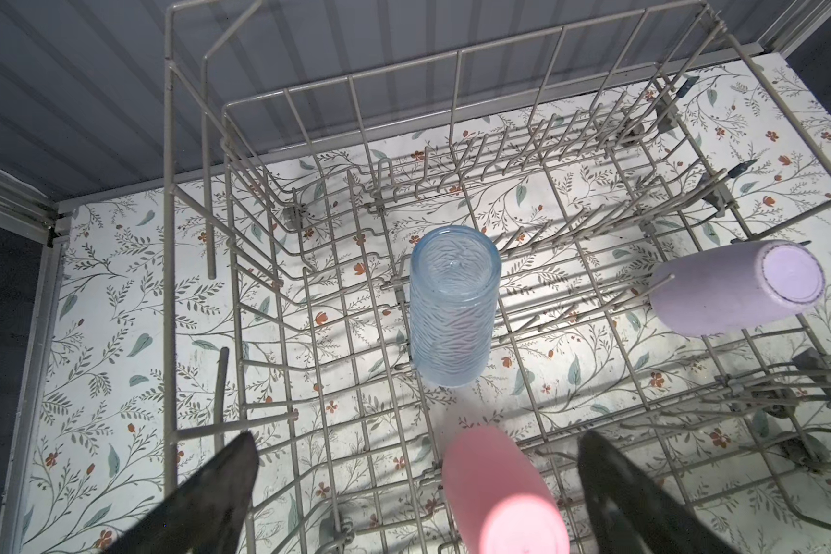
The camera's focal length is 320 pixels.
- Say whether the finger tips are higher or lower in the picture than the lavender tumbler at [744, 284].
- lower
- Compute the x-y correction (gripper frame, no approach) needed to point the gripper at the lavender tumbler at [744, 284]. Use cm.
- right: 26.2 centimeters, down: 4.1 centimeters
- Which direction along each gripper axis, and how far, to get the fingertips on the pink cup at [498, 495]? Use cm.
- right: 5.4 centimeters, down: 13.5 centimeters, forward: 6.4 centimeters
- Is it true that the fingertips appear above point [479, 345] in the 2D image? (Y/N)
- N
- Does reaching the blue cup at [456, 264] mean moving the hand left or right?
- right
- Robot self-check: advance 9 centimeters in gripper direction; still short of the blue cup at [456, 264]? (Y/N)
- Y
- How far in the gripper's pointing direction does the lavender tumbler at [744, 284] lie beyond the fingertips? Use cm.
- 16.0 centimeters
